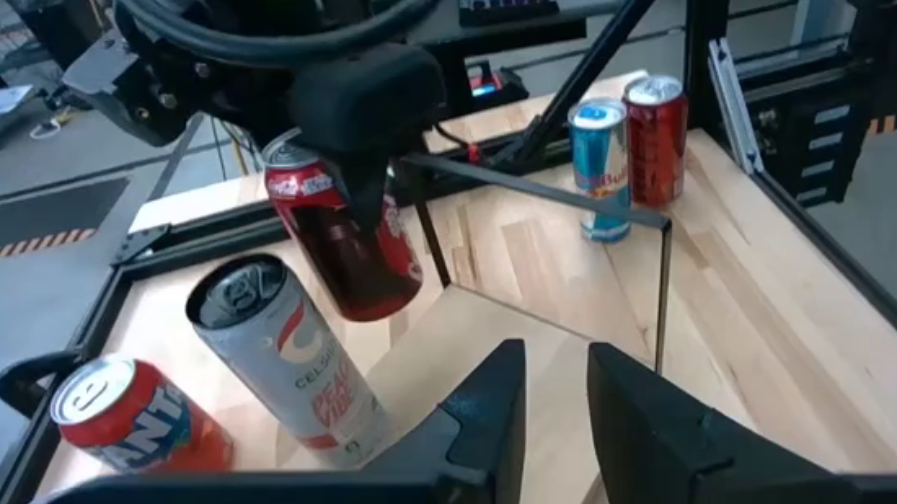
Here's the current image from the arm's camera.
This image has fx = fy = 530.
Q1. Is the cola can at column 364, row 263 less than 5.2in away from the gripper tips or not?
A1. Nope

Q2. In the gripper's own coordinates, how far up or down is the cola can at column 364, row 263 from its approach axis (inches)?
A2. Move the gripper 2.1in down.

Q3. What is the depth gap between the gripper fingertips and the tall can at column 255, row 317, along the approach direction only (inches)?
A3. Roughly 5.6in.

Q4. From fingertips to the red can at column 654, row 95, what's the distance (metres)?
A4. The gap is 0.441m.

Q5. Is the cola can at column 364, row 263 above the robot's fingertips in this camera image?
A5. Yep.

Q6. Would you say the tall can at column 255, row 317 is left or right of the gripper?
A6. Left, no doubt.

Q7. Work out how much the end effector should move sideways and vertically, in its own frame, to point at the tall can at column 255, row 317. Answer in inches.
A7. Shift 5.4in to the left and 2.2in down.

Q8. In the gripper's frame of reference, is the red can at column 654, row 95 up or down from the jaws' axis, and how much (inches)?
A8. Shift 1.6in up.

